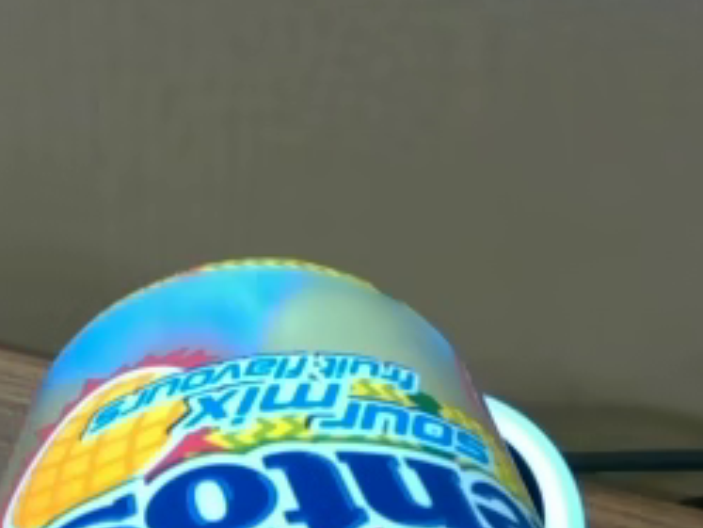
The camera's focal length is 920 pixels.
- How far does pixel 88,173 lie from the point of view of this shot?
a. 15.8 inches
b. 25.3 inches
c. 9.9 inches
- c
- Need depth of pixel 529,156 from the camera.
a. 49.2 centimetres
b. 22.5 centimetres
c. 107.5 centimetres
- b
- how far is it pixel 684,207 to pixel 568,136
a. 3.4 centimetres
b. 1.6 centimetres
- a
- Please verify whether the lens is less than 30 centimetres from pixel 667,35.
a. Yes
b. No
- a
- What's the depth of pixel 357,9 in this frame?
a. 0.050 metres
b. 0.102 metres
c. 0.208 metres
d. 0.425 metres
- c
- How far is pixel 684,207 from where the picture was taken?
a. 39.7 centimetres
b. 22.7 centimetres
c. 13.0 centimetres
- b
